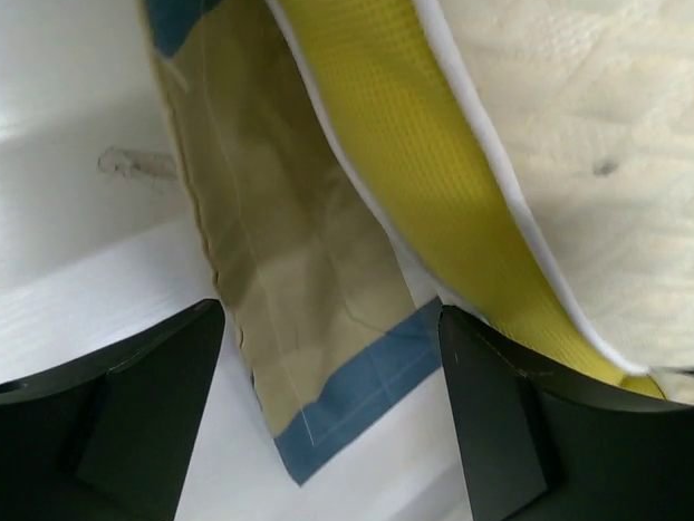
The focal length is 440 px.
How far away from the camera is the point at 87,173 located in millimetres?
158

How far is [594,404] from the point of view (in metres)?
0.07

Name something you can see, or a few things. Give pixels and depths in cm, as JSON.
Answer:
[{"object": "pillowcase", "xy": [307, 316], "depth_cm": 22.8}]

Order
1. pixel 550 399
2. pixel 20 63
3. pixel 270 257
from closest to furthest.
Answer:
1. pixel 550 399
2. pixel 20 63
3. pixel 270 257

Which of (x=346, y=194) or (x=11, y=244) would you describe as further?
(x=346, y=194)

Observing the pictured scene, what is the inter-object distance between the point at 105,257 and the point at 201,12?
99mm

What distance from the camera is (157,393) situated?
3.97 inches

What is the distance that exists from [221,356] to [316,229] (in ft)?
0.25

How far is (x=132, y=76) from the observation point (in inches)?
6.19

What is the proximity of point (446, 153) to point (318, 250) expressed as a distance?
13.5 centimetres

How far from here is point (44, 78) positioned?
14.4 centimetres

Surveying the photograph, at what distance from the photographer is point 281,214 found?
204mm

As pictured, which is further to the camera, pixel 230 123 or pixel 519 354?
pixel 230 123

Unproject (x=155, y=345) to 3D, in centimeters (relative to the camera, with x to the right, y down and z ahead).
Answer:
(-4.4, 2.0, 10.1)

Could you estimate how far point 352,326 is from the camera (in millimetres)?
246

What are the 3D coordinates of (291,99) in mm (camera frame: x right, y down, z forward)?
(-24, -70, 192)

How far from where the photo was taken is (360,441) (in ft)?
0.90

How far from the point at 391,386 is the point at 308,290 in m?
0.10
